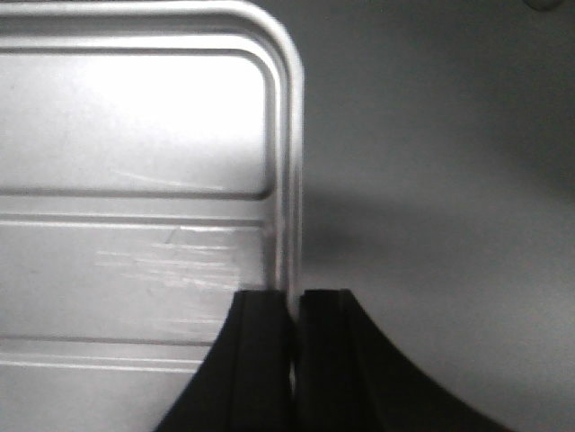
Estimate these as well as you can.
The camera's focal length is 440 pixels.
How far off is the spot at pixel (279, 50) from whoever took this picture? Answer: 10.8 centimetres
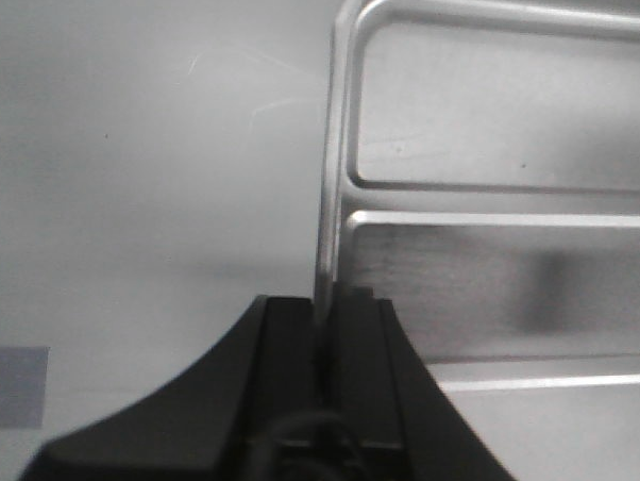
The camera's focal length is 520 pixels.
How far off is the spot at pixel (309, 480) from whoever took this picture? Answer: 7.7 centimetres
